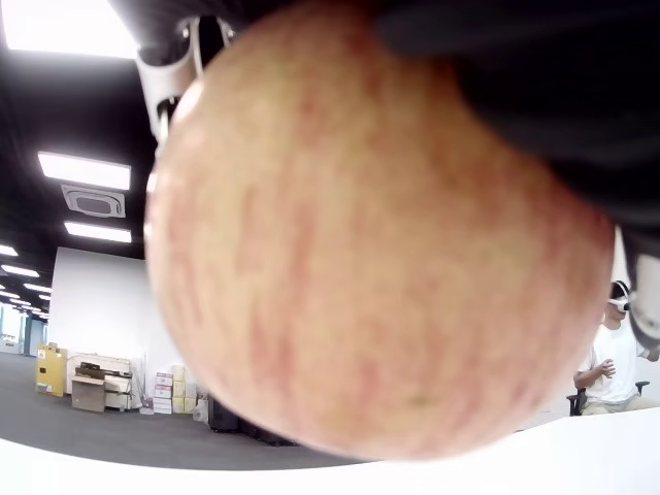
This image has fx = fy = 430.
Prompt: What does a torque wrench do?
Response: It tightens a bolt or nut to a set torque.

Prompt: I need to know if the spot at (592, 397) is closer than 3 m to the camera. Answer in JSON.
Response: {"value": true}

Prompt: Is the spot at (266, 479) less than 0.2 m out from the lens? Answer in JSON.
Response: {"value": false}

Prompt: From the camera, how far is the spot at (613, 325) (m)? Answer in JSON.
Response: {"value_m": 2.03}

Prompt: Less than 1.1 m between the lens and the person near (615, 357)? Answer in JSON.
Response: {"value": false}

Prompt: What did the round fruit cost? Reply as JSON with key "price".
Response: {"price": "can't tell from the photo"}

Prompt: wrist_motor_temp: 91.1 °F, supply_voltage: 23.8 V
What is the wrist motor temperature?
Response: 91.1 °F

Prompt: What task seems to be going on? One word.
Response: Grasping

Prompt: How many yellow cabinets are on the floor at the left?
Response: There is one yellow cabinet.

